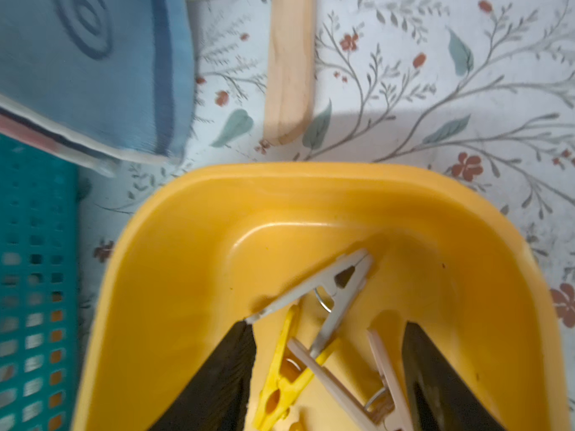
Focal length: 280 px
If crop_x is updated from the yellow pin at column 277, row 386's center x to the wooden pin at column 388, row 373's center x, does the crop move toward the right or left?
right
If this image were projected onto a see-through screen, is the wooden pin at column 388, row 373 on the right or left for viewers behind the screen?
left
